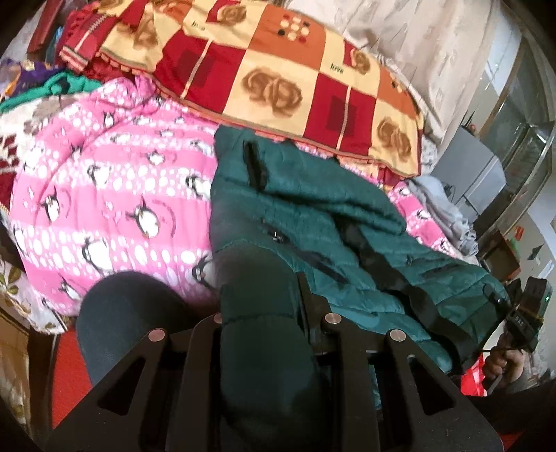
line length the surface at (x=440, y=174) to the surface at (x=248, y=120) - 124.3 cm
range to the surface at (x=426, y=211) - 64.3 cm
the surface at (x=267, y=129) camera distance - 63.5 cm
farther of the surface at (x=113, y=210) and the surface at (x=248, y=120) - the surface at (x=248, y=120)
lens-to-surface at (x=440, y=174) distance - 106.0 cm
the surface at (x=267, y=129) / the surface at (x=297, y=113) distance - 12.0 cm
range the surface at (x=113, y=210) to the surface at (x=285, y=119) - 58.2 cm
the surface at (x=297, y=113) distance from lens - 64.0 cm
